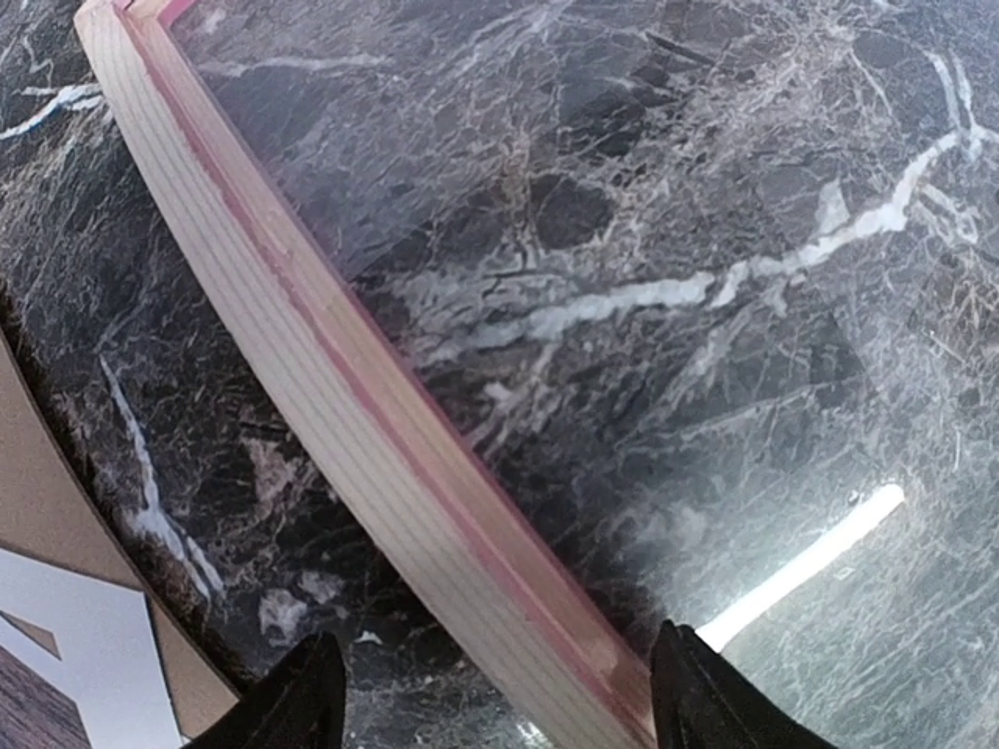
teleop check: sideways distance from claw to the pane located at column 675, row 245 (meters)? right by 0.035
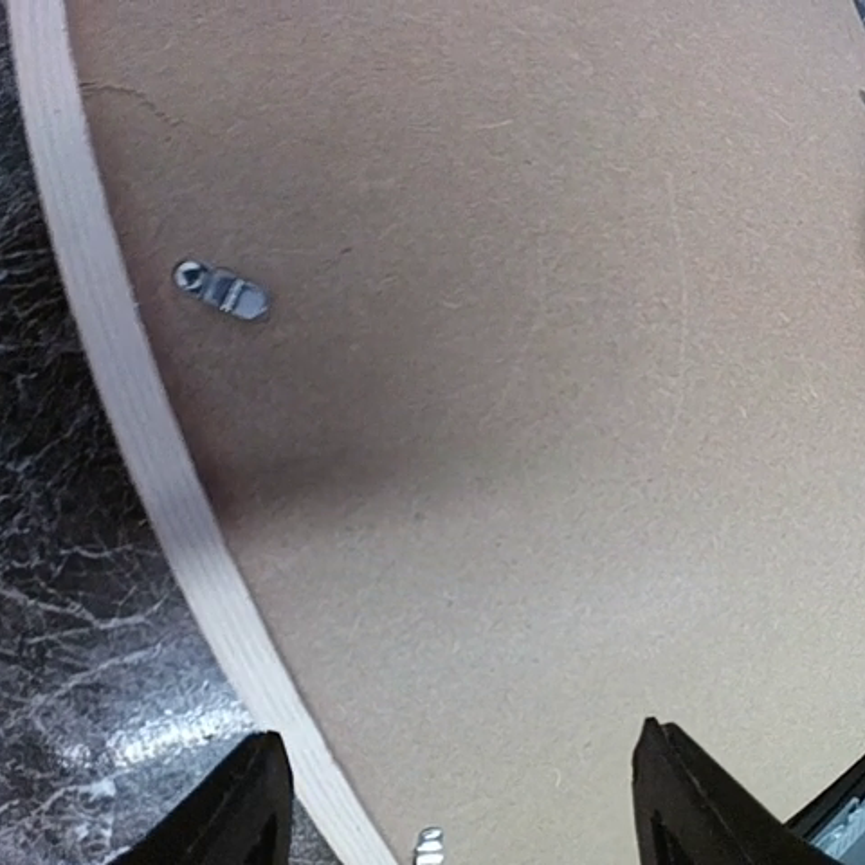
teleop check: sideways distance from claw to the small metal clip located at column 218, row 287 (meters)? left by 0.058
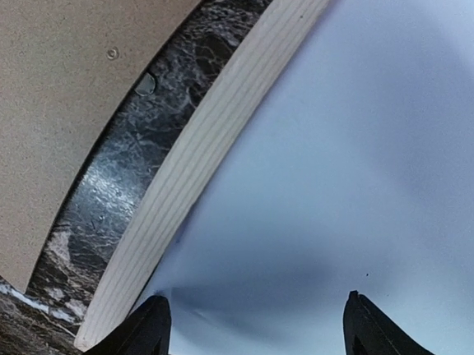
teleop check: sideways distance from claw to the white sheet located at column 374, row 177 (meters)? right by 0.046
